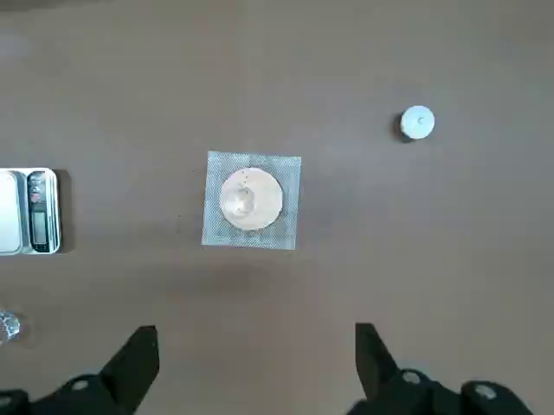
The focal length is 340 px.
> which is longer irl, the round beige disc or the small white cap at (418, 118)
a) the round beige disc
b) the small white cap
a
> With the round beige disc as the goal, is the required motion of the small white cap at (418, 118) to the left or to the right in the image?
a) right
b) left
b
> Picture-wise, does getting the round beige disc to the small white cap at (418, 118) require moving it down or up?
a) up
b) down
a
